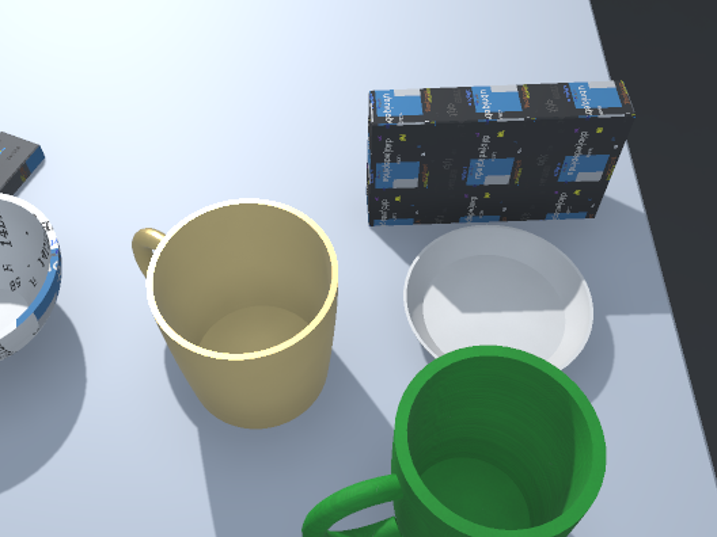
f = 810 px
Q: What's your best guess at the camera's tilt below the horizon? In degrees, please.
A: 56
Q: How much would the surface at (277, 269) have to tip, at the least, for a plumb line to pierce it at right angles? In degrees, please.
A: 85
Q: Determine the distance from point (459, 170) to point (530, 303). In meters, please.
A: 0.084
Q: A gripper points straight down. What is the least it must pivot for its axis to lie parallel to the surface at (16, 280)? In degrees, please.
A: 44
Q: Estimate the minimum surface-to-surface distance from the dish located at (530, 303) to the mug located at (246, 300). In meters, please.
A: 0.042
